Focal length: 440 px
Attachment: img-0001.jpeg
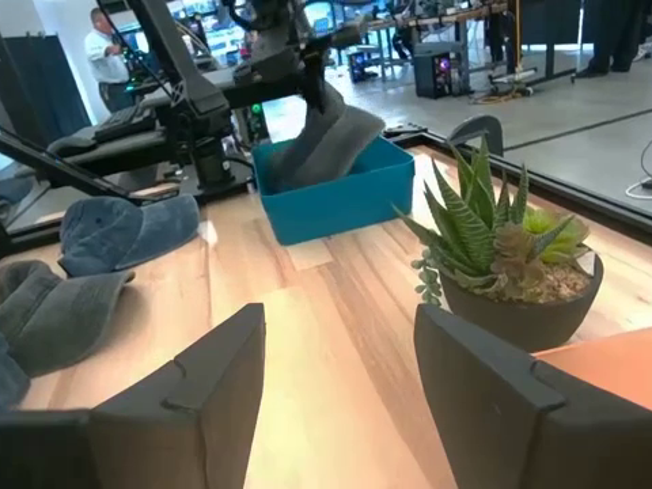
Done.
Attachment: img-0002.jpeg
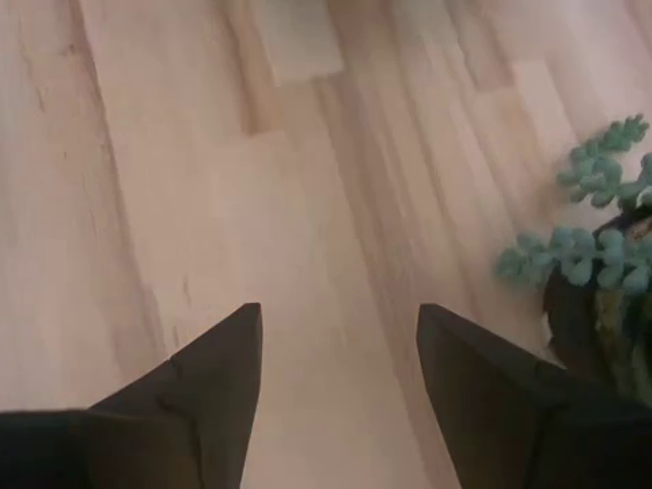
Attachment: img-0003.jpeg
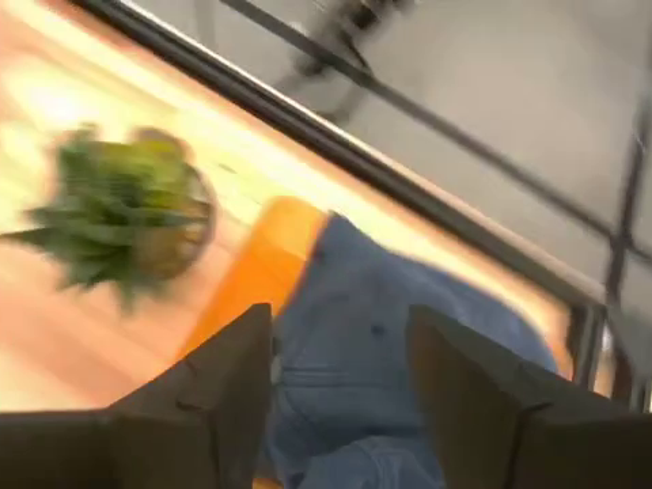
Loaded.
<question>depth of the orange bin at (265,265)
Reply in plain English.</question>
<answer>334 mm, roughly.</answer>
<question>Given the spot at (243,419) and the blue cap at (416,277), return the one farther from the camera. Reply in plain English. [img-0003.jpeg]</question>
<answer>It's the blue cap at (416,277).</answer>
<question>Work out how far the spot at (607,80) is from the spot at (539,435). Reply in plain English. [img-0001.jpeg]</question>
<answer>It comes to 4888 mm.</answer>
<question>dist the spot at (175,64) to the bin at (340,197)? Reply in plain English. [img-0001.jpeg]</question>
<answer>Close to 353 mm.</answer>
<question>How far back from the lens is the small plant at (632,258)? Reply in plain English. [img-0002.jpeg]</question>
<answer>It's roughly 172 mm from the lens.</answer>
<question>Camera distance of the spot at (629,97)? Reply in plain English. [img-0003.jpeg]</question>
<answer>Its depth is about 2203 mm.</answer>
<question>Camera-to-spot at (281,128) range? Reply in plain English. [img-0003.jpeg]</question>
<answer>It's about 419 mm away.</answer>
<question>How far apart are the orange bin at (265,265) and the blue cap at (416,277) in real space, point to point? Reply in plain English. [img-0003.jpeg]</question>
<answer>Approximately 120 mm.</answer>
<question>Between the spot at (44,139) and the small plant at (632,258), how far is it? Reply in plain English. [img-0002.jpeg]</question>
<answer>~279 mm</answer>
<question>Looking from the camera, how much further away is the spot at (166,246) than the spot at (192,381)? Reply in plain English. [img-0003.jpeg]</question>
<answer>202 mm.</answer>
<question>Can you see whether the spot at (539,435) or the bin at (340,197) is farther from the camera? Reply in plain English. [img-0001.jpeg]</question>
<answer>It would be the bin at (340,197).</answer>
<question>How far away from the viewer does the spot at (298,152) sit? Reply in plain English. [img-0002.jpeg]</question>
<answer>Depth: 241 mm.</answer>
